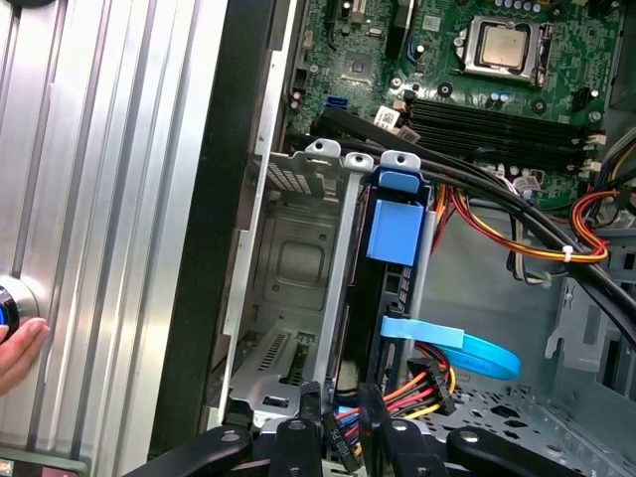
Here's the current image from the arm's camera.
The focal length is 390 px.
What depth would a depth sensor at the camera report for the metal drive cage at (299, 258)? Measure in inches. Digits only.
13.0
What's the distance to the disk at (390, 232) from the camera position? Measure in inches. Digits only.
6.7
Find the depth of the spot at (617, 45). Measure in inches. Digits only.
12.1
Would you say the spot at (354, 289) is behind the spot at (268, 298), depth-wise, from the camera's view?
nope
